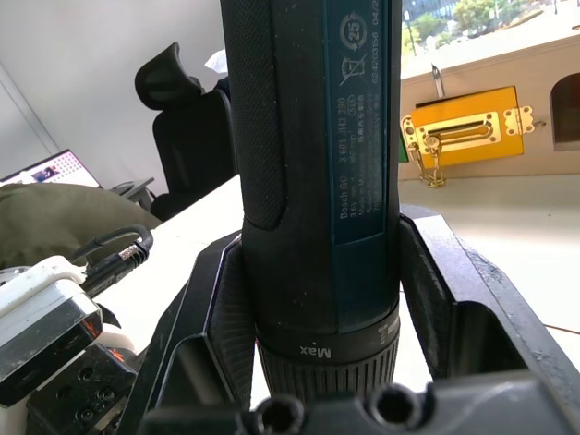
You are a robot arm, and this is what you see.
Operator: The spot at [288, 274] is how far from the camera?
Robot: ~3.0 inches
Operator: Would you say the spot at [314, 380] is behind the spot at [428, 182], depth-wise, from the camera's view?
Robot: no
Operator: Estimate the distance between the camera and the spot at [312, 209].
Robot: ~2.7 inches
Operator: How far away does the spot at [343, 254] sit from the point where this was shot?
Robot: ~2.9 inches
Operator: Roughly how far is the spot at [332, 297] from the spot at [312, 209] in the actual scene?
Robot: ~0.8 inches
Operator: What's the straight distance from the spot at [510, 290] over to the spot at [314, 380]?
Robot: ~1.9 inches
